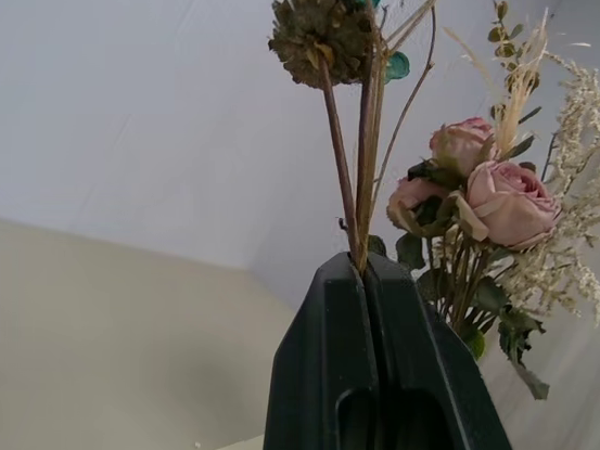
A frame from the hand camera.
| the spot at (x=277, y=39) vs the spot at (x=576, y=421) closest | spot at (x=277, y=39) |
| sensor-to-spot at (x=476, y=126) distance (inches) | 8.5 |
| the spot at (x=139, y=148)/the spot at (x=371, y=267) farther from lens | spot at (x=139, y=148) |
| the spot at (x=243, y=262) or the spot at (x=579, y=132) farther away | spot at (x=243, y=262) |
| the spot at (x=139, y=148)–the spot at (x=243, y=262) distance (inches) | 14.1 |
